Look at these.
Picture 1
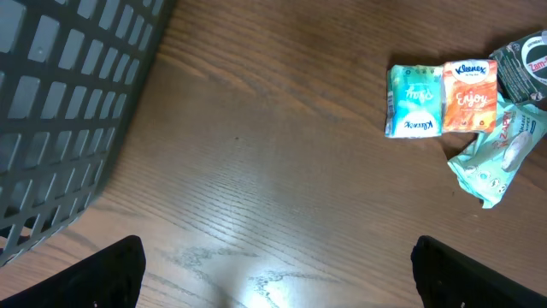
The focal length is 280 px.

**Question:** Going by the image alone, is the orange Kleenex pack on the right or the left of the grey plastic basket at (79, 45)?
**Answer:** Right.

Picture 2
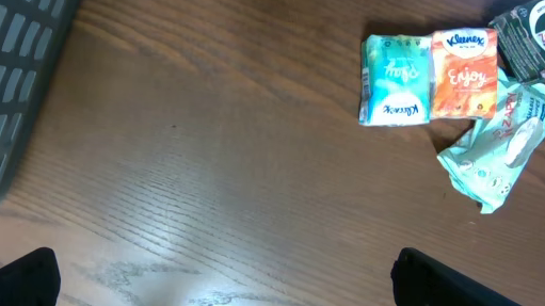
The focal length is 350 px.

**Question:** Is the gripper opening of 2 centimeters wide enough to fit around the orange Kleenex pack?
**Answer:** No.

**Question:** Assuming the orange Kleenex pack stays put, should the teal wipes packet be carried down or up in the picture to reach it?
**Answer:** Up.

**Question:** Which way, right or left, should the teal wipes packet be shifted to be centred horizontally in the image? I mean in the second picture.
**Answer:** Left.

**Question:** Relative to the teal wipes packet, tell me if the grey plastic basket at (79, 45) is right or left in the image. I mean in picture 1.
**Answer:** Left.

